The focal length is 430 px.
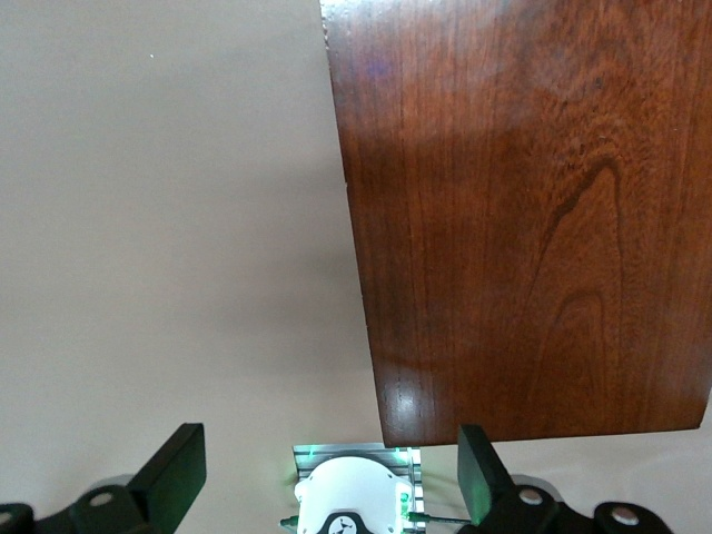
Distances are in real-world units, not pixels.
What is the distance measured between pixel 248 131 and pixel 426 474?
0.58 metres

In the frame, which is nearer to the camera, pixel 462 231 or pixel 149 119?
pixel 462 231

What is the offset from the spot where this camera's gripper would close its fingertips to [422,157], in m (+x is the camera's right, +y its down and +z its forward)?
(0.048, -0.131, 0.094)

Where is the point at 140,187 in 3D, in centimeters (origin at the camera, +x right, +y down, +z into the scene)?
(-25.1, -9.7, 49.1)

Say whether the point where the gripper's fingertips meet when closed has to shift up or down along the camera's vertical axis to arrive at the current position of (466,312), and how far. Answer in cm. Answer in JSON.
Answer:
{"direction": "up", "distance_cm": 3.4}

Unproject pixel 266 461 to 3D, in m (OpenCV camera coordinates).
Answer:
(-0.148, 0.302, 0.685)

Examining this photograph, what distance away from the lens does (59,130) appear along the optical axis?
46.6 cm

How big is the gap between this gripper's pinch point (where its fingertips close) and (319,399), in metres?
0.48

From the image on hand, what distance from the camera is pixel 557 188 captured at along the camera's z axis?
263 mm

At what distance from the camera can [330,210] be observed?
494mm

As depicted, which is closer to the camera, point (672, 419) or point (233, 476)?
point (672, 419)

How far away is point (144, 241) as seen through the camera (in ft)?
1.71

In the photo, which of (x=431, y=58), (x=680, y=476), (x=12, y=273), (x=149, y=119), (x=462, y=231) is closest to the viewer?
(x=431, y=58)

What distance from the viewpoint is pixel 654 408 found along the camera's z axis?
13.24 inches

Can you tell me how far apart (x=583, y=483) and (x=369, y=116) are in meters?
0.69

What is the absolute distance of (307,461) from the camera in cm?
68.0

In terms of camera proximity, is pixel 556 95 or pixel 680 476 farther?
pixel 680 476

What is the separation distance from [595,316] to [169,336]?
0.51 m

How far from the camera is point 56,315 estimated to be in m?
0.57

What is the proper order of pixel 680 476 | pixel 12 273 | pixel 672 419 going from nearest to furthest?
pixel 672 419 → pixel 12 273 → pixel 680 476

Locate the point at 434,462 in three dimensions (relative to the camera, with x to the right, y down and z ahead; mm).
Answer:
(119, 301, 679)

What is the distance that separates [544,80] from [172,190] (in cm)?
40.6

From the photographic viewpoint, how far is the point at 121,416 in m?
0.66

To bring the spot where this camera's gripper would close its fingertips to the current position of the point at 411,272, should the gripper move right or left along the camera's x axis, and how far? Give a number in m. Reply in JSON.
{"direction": "right", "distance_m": 0.045}

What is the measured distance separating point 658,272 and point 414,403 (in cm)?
19.6

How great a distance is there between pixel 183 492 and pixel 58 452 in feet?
2.45

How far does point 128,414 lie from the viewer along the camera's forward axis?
2.143ft
